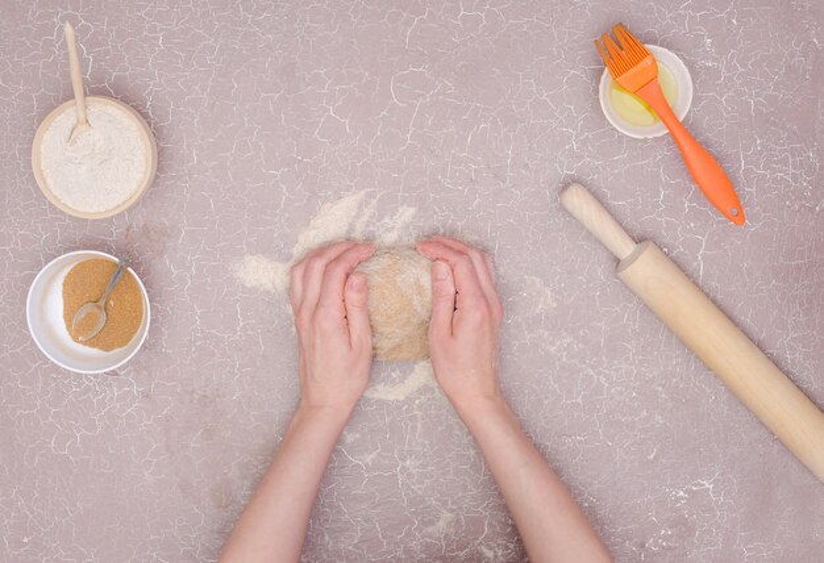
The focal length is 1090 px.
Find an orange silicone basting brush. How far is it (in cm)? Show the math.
Position in the image: (648, 90)
Edge pixels: (606, 34), (743, 224)
Apparent size = √((743 − 606)² + (224 − 34)²) = 234 px
Actual size ≈ 20.5 cm
Depth = focal length × actual size / apparent size = 1090 × 20.5 / 234 = 95.5 cm
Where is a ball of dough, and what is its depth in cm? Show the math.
Position in the image: (399, 303)
Edge pixels: (395, 249), (403, 359)
Apparent size = √((403 − 395)² + (359 − 249)²) = 110 px
Actual size ≈ 10.1 cm
Depth = focal length × actual size / apparent size = 1090 × 10.1 / 110 = 100.1 cm
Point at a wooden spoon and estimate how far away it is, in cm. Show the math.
Position in the image: (77, 83)
Edge pixels: (67, 21), (80, 133)
Apparent size = √((80 − 67)² + (133 − 21)²) = 113 px
Actual size ≈ 9.6 cm
Depth = focal length × actual size / apparent size = 1090 × 9.6 / 113 = 92.6 cm
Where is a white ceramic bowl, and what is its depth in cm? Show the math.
Position in the image: (57, 328)
Edge pixels: (37, 275), (115, 368)
Apparent size = √((115 − 37)² + (368 − 275)²) = 121 px
Actual size ≈ 10.8 cm
Depth = focal length × actual size / apparent size = 1090 × 10.8 / 121 = 97.3 cm
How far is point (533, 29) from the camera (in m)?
1.003
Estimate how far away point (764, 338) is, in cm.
101.9
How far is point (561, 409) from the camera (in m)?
1.021
